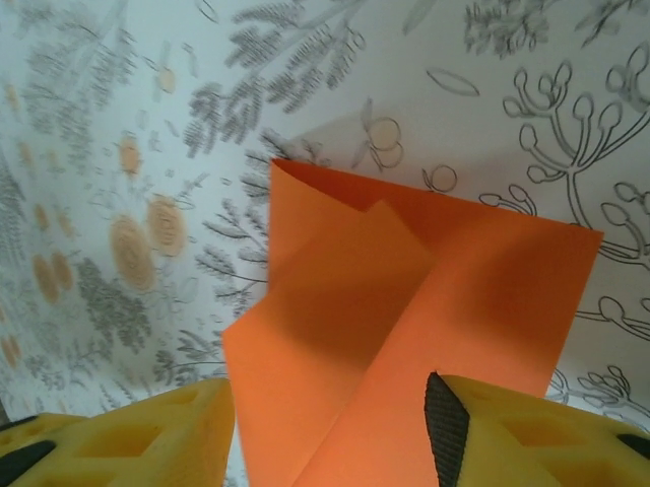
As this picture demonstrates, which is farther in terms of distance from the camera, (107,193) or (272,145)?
(107,193)

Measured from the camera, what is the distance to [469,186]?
0.098 m

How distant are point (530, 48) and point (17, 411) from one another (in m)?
0.639

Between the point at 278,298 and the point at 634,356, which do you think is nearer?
the point at 634,356

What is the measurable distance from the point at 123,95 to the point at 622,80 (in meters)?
0.183

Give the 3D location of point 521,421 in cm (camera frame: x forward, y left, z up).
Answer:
(7.1, -3.5, -3.2)

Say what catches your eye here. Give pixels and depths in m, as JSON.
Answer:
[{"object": "paper plane", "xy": [406, 294], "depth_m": 0.104}]

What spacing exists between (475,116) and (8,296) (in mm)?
451

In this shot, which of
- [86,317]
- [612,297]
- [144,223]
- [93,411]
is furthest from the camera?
[93,411]

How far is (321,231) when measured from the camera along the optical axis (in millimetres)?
122

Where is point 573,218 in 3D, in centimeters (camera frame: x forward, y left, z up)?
(8.6, -5.4, 0.5)

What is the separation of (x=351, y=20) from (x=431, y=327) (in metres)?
0.086

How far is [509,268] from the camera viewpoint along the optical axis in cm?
9.6

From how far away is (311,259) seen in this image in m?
0.122

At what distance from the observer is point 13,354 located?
426mm

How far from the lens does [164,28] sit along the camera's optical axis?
0.489 feet

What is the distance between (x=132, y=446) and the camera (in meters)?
0.071

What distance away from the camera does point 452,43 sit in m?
0.092
